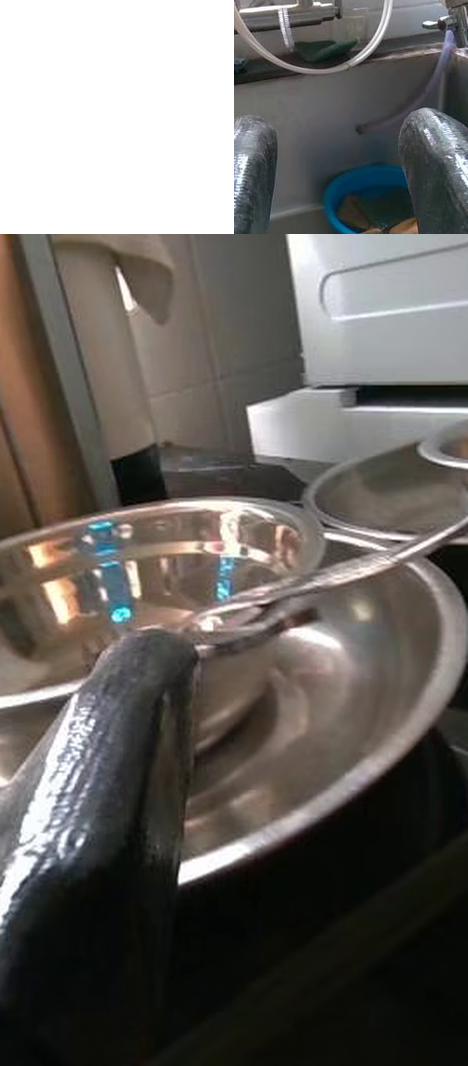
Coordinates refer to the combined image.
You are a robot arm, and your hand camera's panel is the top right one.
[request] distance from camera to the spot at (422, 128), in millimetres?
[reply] 91 millimetres.
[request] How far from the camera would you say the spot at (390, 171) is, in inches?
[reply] 21.8 inches.
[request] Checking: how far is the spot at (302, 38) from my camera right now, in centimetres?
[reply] 49.9 centimetres.
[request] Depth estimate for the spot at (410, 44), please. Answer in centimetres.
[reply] 55.4 centimetres.
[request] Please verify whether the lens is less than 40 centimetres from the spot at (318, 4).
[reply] No.
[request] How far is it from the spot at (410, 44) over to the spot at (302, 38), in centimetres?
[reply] 16.0 centimetres.
